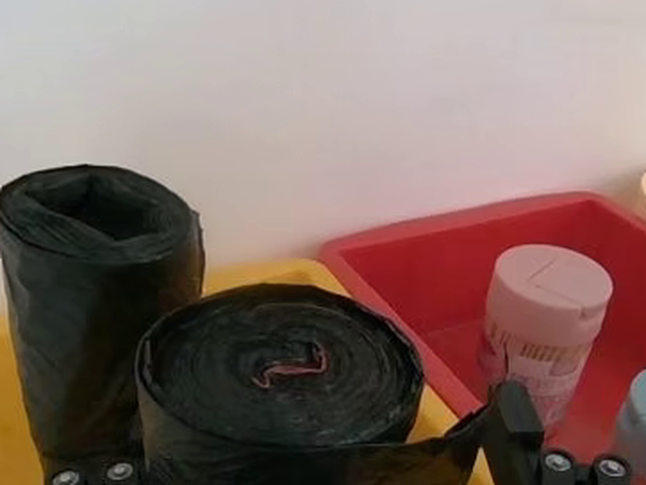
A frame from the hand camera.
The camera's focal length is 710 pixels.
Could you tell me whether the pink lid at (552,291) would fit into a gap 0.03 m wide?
Nope
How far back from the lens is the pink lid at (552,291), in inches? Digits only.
11.9
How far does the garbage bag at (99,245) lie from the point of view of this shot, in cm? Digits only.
15.8
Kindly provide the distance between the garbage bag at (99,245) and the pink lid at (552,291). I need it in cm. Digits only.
21.0
